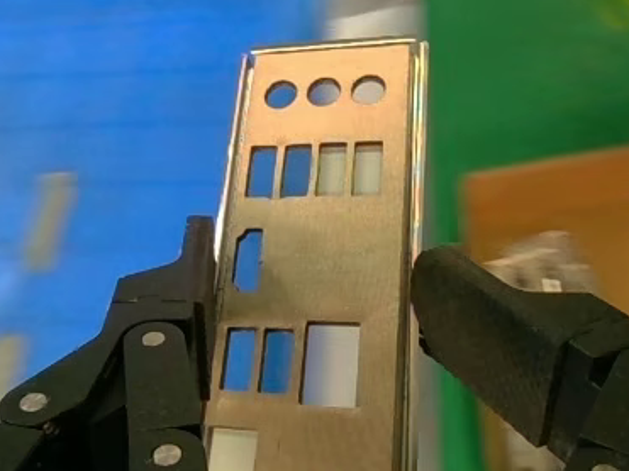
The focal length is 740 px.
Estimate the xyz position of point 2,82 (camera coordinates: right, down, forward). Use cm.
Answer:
(-14.7, -7.2, 33.5)

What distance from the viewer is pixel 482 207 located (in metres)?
0.54

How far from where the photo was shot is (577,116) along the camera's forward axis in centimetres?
58.3

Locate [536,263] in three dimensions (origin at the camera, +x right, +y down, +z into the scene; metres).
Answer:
(0.144, 0.018, 0.498)

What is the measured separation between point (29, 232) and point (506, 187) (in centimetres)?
34.4

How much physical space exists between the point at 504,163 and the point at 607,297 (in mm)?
132

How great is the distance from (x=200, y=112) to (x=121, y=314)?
0.20 metres

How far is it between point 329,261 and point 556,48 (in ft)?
1.71

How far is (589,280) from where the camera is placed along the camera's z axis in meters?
0.51

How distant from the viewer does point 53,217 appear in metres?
0.29

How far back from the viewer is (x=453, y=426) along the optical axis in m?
0.50

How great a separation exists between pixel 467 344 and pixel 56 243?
19.4 centimetres

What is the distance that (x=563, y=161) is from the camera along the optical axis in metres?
0.51

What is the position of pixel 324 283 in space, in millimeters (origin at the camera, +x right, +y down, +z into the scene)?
(2, 10, 162)

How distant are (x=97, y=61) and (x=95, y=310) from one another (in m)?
0.13

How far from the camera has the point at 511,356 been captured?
0.432 feet

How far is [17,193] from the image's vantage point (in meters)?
0.30

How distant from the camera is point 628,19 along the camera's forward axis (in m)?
0.61
